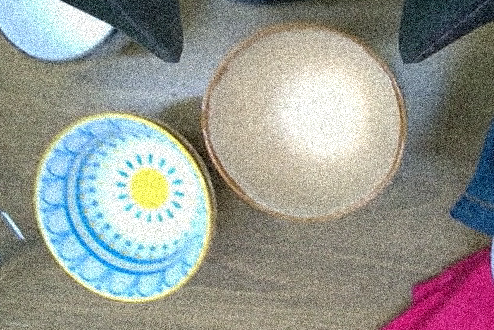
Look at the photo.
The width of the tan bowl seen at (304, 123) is 113 millimetres.
